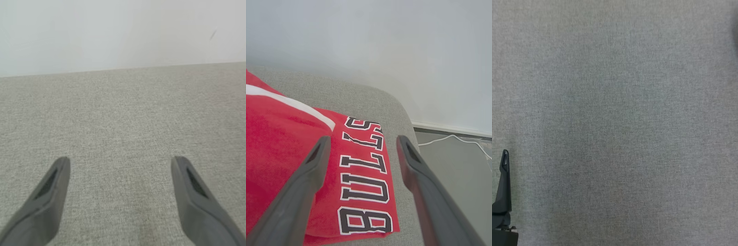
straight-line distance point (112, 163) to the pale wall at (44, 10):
36 cm
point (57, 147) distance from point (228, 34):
45 cm
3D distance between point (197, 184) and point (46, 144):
14 cm
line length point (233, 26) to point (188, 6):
10 cm
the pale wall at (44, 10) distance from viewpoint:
43 cm
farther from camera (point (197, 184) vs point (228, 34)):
point (228, 34)
